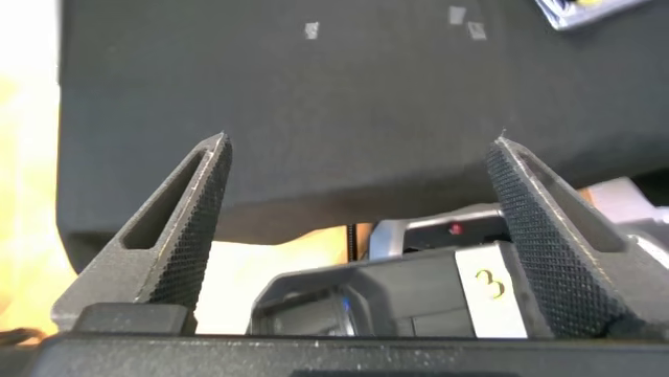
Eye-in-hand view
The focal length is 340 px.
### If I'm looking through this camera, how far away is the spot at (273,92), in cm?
approx. 46.2 centimetres

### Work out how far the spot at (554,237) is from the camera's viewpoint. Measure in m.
approx. 0.088 metres

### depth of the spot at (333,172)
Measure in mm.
approx. 427 millimetres

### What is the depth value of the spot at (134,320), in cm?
approx. 6.3 centimetres

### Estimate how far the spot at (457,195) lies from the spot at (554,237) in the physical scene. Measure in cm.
approx. 37.4 centimetres

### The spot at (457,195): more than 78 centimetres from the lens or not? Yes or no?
no

